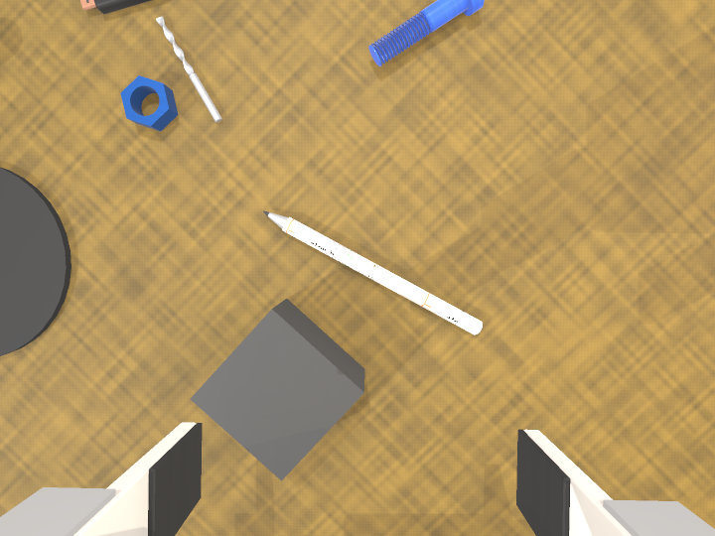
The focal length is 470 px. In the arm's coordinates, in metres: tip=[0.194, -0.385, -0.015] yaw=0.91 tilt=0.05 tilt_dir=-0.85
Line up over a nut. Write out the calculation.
Nut: pixel (137, 98)
Where the gripper would land: (361, 381)
Gap right in the image ≈ -0.102 m
Gap up in the image ≈ 0.127 m
Image right, in the arm's axes = (cos(yaw), sin(yaw)) = (cos(0.91), sin(0.91)) = (0.614, 0.790)
Image up, in the arm's axes = (-sin(yaw), cos(yaw)) = (-0.790, 0.614)
Move = gap right × image right + gap up × image up = -0.102 × (0.614, 0.790) + 0.127 × (-0.790, 0.614) = (-0.163, -0.003) m
Target = tip + move = (0.194, -0.385) + (-0.163, -0.003) = (0.031, -0.388) m
Distance to move = √((-0.163)² + (-0.003)²) = 0.163 m
Lined up to begin with (within 0.02 m)? 0.163 ≥ 0.02, so no
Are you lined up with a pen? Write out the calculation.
Pen: pixel (377, 273)
Where the gripper would land: (361, 381)
Gap right in the image ≈ 0.006 m
Gap up in the image ≈ 0.051 m
Image right, in the arm's axes = (cos(yaw), sin(yaw)) = (cos(0.91), sin(0.91)) = (0.614, 0.790)
Image up, in the arm's axes = (-sin(yaw), cos(yaw)) = (-0.790, 0.614)
Move = gap right × image right + gap up × image up = 0.006 × (0.614, 0.790) + 0.051 × (-0.790, 0.614) = (-0.037, 0.036) m
Target = tip + move = (0.194, -0.385) + (-0.037, 0.036) = (0.157, -0.349) m
Distance to move = √((-0.037)² + 0.036²) = 0.052 m
Lined up (within 0.02 m)? 0.052 ≥ 0.02, so no
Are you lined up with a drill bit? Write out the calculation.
Drill bit: pixel (191, 72)
Where the gripper would land: (361, 381)
Gap right in the image ≈ -0.079 m
Gap up in the image ≈ 0.139 m
Image right, in the arm's axes = (cos(yaw), sin(yaw)) = (cos(0.91), sin(0.91)) = (0.614, 0.790)
Image up, in the arm's axes = (-sin(yaw), cos(yaw)) = (-0.790, 0.614)
Move = gap right × image right + gap up × image up = -0.079 × (0.614, 0.790) + 0.139 × (-0.790, 0.614) = (-0.158, 0.023) m
Target = tip + move = (0.194, -0.385) + (-0.158, 0.023) = (0.036, -0.362) m
Distance to move = √((-0.158)² + 0.023²) = 0.160 m
Lined up (within 0.02 m)? 0.160 ≥ 0.02, so no
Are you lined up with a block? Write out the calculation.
Block: pixel (282, 388)
Where the gripper would land: (361, 381)
Gap right in the image ≈ -0.031 m
Gap up in the image ≈ 0.006 m
Image right, in the arm's axes = (cos(yaw), sin(yaw)) = (cos(0.91), sin(0.91)) = (0.614, 0.790)
Image up, in the arm's axes = (-sin(yaw), cos(yaw)) = (-0.790, 0.614)
Move = gap right × image right + gap up × image up = -0.031 × (0.614, 0.790) + 0.006 × (-0.790, 0.614) = (-0.024, -0.021) m
Target = tip + move = (0.194, -0.385) + (-0.024, -0.021) = (0.170, -0.406) m
Distance to move = √((-0.024)² + (-0.021)²) = 0.032 m
Lined up (within 0.02 m)? 0.032 ≥ 0.02, so no
